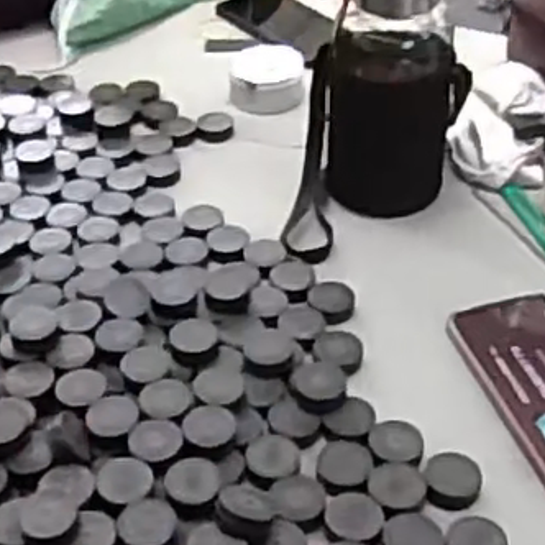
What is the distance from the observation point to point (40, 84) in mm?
951

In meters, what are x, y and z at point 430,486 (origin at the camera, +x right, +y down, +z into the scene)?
(0.090, 0.123, 0.600)

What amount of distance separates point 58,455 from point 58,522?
6.0 centimetres

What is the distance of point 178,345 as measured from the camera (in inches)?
26.84

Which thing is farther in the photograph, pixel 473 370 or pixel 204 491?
pixel 473 370

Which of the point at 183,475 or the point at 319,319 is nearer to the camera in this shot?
the point at 183,475

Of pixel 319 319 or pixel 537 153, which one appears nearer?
pixel 319 319

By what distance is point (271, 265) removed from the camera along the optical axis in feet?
2.459

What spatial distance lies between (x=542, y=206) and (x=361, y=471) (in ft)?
0.975

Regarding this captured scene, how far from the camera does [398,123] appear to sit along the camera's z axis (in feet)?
2.594

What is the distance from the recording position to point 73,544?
0.556 m

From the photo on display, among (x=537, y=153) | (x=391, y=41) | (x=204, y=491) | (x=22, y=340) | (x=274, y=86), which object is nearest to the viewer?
(x=204, y=491)

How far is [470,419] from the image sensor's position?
0.643m

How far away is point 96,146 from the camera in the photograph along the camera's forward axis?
87.6 cm

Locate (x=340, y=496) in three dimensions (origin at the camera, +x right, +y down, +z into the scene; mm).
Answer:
(39, 129, 597)

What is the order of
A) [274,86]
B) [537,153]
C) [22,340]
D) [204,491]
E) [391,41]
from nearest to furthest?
[204,491] → [22,340] → [391,41] → [537,153] → [274,86]

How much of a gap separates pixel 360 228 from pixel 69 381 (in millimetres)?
267

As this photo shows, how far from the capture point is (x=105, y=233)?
2.574 feet

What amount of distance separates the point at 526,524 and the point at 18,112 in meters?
0.557

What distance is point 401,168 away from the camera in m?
0.805

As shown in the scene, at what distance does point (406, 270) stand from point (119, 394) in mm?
240

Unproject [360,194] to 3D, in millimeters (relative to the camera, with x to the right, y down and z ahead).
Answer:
(69, -62, 816)

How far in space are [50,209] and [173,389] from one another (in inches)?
9.12
